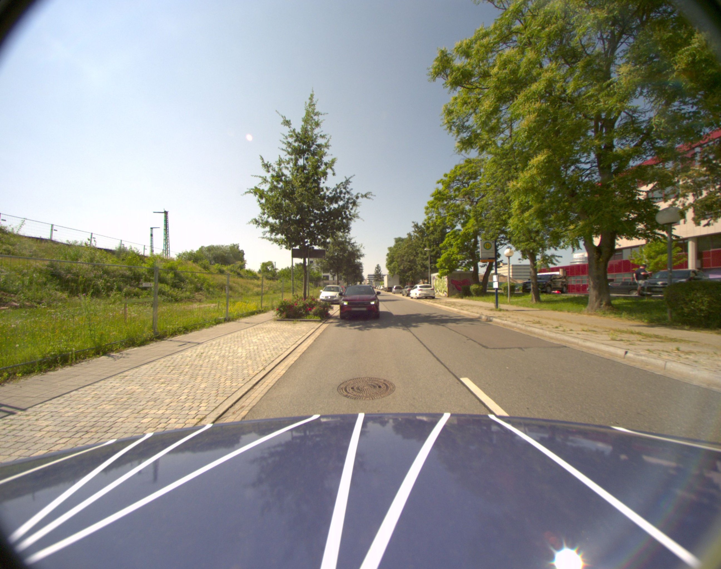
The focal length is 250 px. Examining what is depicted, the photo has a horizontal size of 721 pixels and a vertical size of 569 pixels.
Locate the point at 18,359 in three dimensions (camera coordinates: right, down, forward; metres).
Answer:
(-5.98, 1.27, 4.41)

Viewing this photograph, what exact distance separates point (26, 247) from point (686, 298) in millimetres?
35588

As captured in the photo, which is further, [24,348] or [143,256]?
[143,256]

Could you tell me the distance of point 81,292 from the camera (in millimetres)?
14216

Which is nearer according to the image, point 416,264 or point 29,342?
point 29,342

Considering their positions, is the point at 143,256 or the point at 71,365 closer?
the point at 71,365

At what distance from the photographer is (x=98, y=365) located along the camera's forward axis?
5153mm

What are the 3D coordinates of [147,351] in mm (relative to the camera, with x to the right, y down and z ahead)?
(-5328, 1598, 6286)

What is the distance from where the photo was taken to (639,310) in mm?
10172

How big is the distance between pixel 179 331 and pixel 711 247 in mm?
53718

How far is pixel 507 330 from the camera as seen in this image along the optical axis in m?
8.40

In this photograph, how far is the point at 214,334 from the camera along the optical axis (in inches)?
328

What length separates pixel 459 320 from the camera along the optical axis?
35.6 feet

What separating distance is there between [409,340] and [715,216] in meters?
7.15

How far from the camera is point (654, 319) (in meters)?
8.47

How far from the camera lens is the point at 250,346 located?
6865 mm

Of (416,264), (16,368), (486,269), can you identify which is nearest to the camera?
(16,368)

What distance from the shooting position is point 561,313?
11.5m

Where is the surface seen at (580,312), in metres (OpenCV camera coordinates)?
(9.43, 1.08, 10.90)

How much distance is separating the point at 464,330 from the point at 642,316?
264 inches

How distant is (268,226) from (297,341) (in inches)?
233

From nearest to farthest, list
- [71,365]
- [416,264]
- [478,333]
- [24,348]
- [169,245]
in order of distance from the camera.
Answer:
[71,365] < [24,348] < [478,333] < [416,264] < [169,245]

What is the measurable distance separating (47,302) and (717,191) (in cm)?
2337
